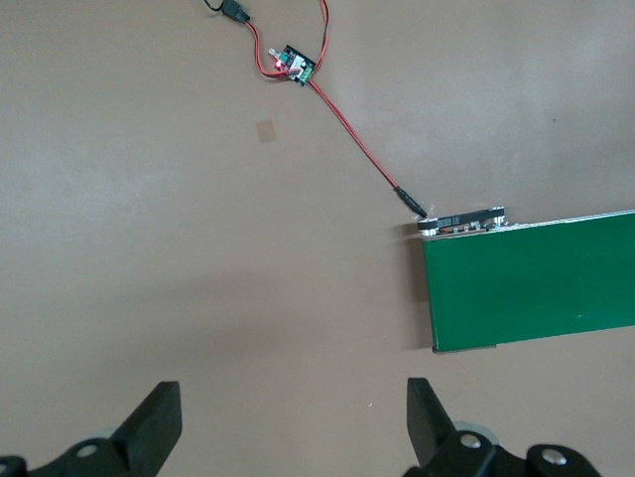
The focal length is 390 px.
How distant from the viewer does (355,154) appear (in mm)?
544

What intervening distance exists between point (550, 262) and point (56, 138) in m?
0.70

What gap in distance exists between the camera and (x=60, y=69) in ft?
1.76

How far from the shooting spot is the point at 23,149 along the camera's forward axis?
55.3 cm

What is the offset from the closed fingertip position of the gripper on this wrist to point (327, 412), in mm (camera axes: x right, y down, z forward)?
(21, 201, 430)

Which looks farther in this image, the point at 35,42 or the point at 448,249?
the point at 35,42

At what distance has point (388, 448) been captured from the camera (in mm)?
599

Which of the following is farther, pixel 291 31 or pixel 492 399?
pixel 492 399

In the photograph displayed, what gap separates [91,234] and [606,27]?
0.78 meters

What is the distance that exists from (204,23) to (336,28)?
182 millimetres

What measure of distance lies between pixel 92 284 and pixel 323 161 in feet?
1.29

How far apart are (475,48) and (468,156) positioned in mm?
146

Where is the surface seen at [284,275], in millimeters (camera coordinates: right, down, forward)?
(-54, 49, 569)

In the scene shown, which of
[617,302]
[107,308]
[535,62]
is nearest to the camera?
[617,302]

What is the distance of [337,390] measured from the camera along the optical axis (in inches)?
23.18

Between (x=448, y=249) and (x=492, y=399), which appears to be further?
(x=492, y=399)

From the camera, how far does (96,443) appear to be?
4.19 inches

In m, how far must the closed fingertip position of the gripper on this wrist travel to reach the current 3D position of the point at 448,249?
0.37

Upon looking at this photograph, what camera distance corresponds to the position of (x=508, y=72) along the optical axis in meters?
0.53

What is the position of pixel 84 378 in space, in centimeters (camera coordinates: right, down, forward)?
(-36.9, 21.2, 59.6)

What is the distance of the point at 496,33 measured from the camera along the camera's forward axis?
0.52m

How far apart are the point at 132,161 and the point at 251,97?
0.20 m

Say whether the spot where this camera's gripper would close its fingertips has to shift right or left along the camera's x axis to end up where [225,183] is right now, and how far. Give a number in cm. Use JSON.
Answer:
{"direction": "left", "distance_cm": 12.7}

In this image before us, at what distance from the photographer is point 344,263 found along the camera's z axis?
0.56 metres

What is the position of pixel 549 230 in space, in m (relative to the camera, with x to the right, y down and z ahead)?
(0.288, -0.016, 0.481)

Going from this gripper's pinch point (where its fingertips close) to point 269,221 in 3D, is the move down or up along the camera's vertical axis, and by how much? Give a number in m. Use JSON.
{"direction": "up", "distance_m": 0.094}

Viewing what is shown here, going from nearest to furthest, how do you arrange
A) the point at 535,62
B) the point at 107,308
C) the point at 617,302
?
the point at 617,302 → the point at 535,62 → the point at 107,308
